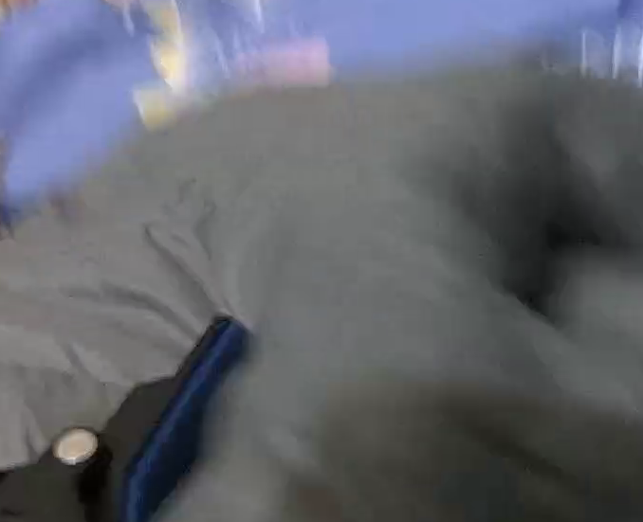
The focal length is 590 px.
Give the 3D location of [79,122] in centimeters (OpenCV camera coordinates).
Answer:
(-23.0, -11.8, 50.2)

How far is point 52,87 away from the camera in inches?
21.05

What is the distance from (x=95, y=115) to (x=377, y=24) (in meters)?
0.278

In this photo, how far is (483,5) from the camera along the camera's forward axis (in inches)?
12.60

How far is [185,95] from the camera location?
439 mm

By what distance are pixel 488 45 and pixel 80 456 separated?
31.0cm

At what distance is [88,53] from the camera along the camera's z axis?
0.510 metres

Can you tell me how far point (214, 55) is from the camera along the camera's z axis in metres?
0.431

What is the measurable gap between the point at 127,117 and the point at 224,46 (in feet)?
0.351

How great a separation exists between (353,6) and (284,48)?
5.9cm

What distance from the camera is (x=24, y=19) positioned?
548mm

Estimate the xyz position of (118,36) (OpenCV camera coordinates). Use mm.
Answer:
(-197, -196, 492)

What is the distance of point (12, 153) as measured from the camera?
568mm

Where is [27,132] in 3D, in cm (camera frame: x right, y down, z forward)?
(-31.7, -12.1, 55.4)

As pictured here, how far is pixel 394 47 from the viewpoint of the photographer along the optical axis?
352 millimetres

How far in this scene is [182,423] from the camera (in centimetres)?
9.9
